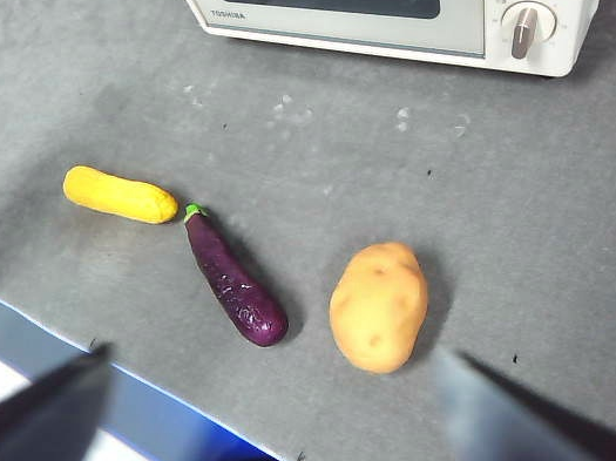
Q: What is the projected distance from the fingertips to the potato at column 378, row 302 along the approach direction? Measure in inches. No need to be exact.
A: 8
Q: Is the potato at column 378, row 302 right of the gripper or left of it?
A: right
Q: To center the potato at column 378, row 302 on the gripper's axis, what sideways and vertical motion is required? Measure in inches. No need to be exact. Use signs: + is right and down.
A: (3, 3)
